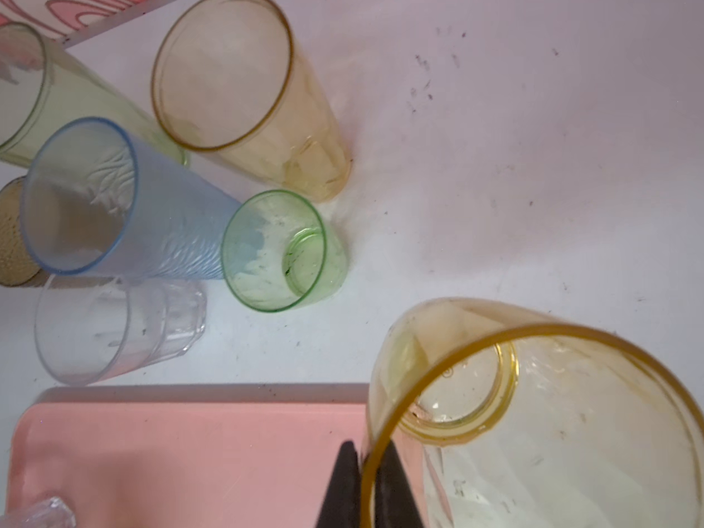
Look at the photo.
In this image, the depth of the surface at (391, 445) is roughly 9.0 centimetres.
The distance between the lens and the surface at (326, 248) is 22.6 centimetres.
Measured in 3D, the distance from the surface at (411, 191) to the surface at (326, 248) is 10.4 centimetres.
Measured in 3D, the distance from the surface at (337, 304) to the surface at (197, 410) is 14.6 centimetres.
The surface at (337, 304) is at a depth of 30.3 centimetres.
